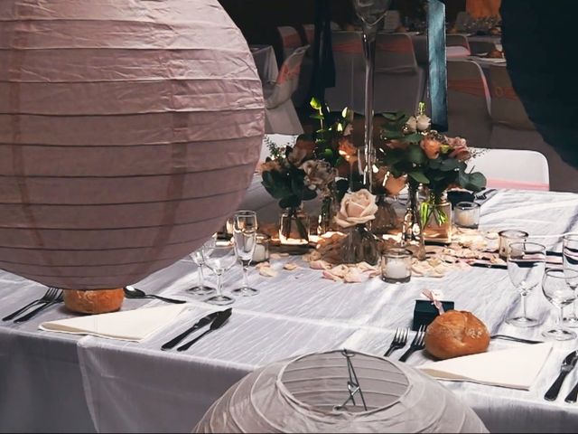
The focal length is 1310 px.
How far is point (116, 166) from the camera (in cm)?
124.3
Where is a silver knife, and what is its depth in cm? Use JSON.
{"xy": [191, 329], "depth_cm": 219.7}
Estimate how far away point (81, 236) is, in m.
1.279
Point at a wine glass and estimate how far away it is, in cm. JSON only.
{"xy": [245, 246], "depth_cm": 238.0}
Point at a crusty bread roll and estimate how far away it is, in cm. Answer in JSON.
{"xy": [456, 334], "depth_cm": 207.7}
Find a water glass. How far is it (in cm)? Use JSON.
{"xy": [526, 275], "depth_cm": 225.1}
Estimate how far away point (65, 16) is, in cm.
124.5
